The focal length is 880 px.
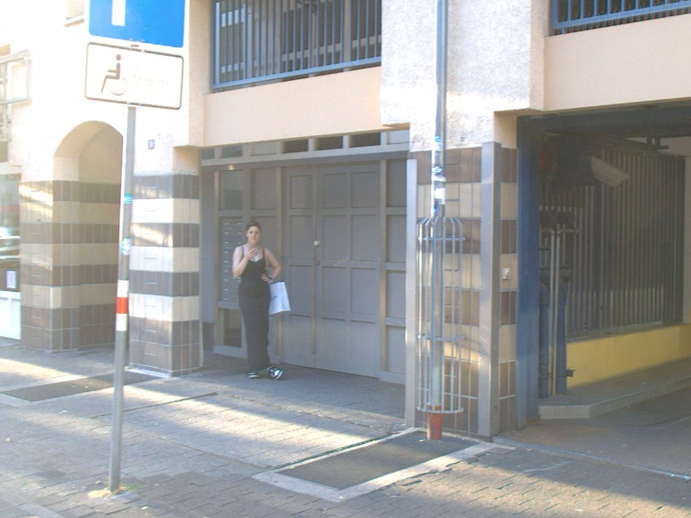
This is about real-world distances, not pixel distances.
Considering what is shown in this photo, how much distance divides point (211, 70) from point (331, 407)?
3.61 meters

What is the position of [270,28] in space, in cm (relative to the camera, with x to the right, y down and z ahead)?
(-72, -211, 848)

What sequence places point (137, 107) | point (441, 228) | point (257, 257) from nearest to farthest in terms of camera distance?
point (137, 107), point (441, 228), point (257, 257)

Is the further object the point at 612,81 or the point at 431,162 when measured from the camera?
the point at 431,162

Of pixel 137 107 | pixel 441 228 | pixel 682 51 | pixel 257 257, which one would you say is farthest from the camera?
pixel 257 257

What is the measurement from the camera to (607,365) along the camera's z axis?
821cm

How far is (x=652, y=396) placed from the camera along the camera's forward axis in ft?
25.4

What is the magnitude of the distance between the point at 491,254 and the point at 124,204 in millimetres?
6820

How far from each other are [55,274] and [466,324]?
6284mm

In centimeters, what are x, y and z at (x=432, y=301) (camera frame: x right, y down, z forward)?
(67, 31, 679)

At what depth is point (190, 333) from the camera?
30.6 ft

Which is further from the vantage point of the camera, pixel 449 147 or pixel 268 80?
pixel 268 80

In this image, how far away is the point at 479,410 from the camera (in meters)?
6.45

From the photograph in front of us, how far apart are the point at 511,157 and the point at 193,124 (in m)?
3.79

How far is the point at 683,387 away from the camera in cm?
821

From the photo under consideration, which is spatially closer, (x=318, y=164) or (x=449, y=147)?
(x=449, y=147)

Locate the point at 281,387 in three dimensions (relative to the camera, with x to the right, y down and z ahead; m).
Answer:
(-0.61, 1.18, 8.59)

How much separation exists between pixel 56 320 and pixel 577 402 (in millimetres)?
6643

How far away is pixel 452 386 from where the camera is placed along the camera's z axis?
6602 millimetres

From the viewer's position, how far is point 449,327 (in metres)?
6.44

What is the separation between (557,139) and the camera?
7.54 m

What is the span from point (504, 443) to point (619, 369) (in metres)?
2.57

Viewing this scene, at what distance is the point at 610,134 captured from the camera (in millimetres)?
7449
